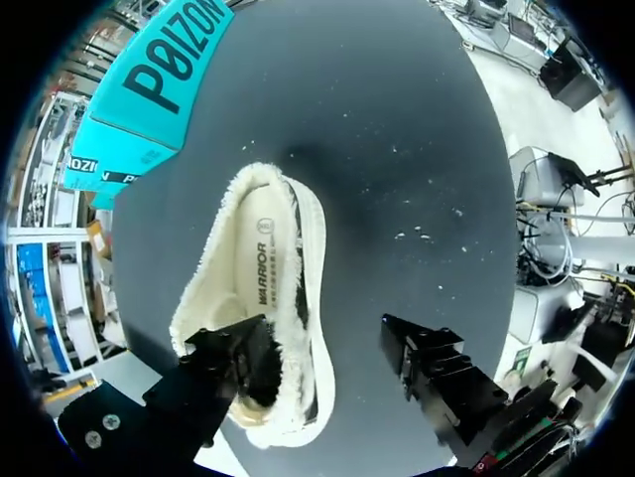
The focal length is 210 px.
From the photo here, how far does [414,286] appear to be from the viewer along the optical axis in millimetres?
158

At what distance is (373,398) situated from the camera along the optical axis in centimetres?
16.6

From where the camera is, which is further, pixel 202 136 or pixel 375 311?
pixel 202 136

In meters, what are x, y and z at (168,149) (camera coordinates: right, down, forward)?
(-0.204, -0.124, 0.198)

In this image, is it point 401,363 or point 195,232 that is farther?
point 195,232

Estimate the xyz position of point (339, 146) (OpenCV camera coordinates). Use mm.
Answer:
(14, -85, 169)

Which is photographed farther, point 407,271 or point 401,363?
point 407,271

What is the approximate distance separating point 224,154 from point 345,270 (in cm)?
17.6

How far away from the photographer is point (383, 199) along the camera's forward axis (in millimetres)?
162

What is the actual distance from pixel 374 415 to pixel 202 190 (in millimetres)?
315

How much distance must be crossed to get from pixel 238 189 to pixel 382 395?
22.6 centimetres

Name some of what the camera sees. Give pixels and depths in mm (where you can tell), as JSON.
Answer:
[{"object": "sneaker", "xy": [309, 248]}, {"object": "insole", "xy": [255, 266], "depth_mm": 152}]

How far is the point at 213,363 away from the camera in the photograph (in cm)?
6.1

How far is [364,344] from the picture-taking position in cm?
16.8

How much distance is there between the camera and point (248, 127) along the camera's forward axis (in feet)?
0.62

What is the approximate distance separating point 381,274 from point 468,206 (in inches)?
3.82

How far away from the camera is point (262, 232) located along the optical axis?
0.490 feet

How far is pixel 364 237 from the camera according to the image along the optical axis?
0.17m
